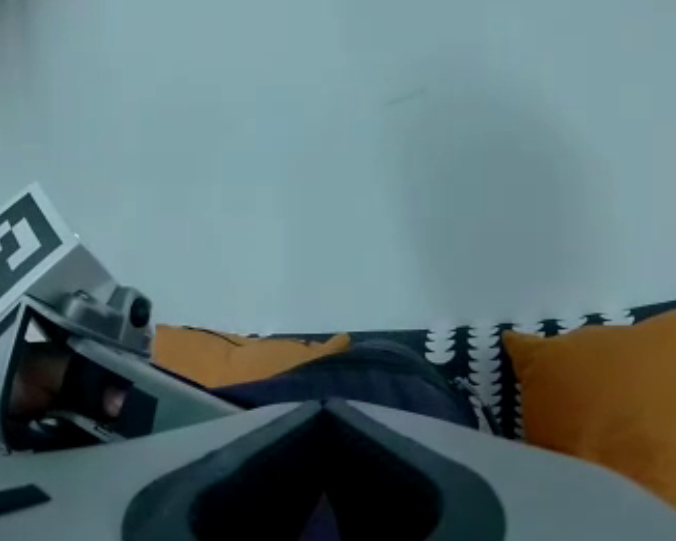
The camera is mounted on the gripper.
Operator: Range to the spot at (57, 73)?
Robot: 81.2 cm
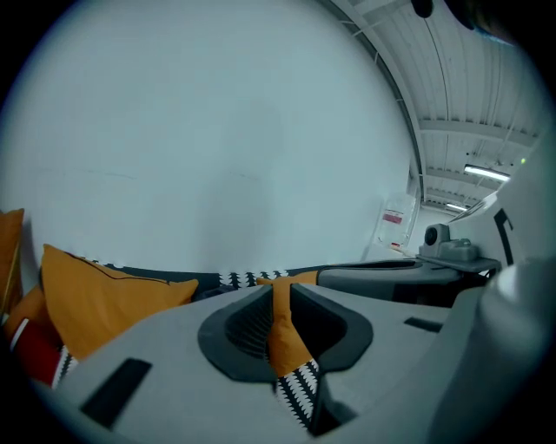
Operator: Range to the spot at (182, 180)?
Robot: 33.8 cm
